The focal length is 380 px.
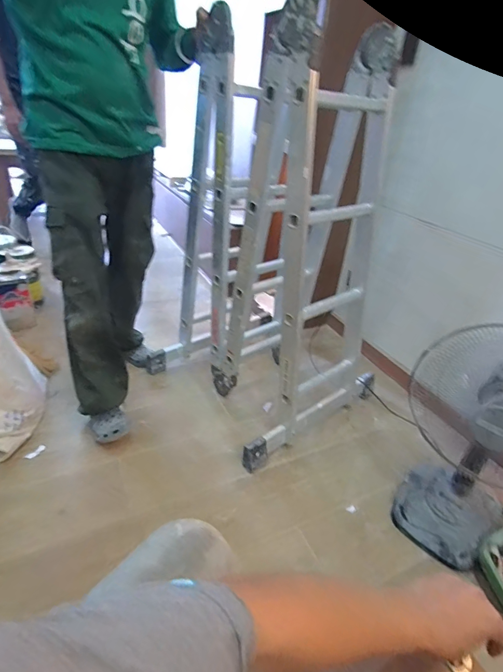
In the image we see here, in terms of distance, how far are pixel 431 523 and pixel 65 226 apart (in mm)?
1306

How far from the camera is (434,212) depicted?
1443 millimetres

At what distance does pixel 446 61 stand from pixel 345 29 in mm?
382

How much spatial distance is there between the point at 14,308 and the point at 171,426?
93.7 cm

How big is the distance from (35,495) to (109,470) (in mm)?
197

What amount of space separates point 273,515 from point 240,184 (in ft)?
3.13

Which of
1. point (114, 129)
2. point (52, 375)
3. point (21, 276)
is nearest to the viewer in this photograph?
point (114, 129)

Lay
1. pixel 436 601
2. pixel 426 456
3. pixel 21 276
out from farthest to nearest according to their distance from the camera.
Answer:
1. pixel 21 276
2. pixel 426 456
3. pixel 436 601

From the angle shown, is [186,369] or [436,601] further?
[186,369]

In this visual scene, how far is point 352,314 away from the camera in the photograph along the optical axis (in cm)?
130.8

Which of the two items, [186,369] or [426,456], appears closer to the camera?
[426,456]

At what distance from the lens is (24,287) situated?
1.70 meters

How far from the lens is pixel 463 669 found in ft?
1.70

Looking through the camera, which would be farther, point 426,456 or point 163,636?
point 426,456

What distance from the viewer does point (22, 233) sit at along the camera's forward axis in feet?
7.83

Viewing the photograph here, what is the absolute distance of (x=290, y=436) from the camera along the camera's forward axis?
1.27 meters

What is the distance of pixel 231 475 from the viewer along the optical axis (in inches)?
45.31

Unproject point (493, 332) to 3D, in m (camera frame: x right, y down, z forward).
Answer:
(0.537, -0.007, 0.843)

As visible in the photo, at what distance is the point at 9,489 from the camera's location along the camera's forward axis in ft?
3.46

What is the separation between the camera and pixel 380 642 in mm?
373

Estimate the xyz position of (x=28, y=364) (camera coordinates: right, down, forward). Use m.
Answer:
(-0.752, 0.096, 1.286)

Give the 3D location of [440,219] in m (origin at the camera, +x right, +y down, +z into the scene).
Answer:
(0.715, -0.439, 1.432)

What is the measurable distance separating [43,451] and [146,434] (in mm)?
307
